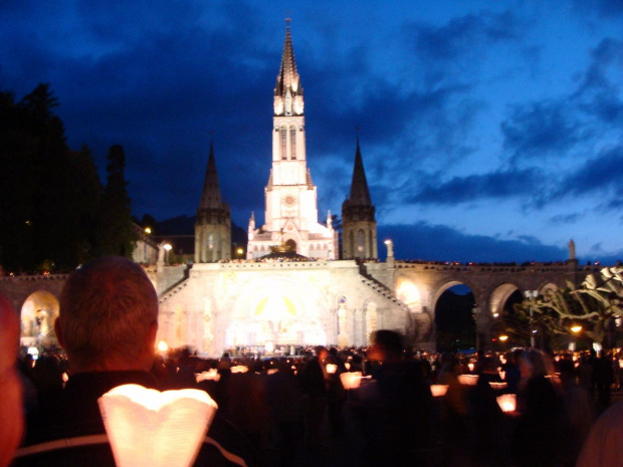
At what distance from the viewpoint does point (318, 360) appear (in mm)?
11844

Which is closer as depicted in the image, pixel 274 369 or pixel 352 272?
pixel 274 369

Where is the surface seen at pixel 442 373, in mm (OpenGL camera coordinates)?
(1637, -1744, -8828)

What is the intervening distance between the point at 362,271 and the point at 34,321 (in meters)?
23.5

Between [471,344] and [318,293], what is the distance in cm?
2203

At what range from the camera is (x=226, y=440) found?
2.06m

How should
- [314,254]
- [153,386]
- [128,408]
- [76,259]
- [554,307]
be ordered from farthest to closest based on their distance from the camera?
1. [314,254]
2. [76,259]
3. [554,307]
4. [153,386]
5. [128,408]

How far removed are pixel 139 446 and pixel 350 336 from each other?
4461cm

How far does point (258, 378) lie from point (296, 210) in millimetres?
68852

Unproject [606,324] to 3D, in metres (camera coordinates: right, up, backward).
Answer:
(12.74, -3.95, -30.55)

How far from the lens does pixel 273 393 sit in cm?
1007

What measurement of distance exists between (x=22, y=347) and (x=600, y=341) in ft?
101

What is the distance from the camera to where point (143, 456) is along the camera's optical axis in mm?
1796

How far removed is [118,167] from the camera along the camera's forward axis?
52656 mm

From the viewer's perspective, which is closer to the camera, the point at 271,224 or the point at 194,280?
the point at 194,280

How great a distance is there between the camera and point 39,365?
11086mm

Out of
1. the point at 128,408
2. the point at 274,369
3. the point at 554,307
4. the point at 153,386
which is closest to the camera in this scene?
the point at 128,408

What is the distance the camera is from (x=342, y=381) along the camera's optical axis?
1288 cm

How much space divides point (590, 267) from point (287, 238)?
113ft

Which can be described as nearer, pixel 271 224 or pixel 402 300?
pixel 402 300

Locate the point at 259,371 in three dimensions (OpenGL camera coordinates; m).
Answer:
(-0.80, -2.14, -10.97)

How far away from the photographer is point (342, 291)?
46.7 meters

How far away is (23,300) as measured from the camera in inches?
1875
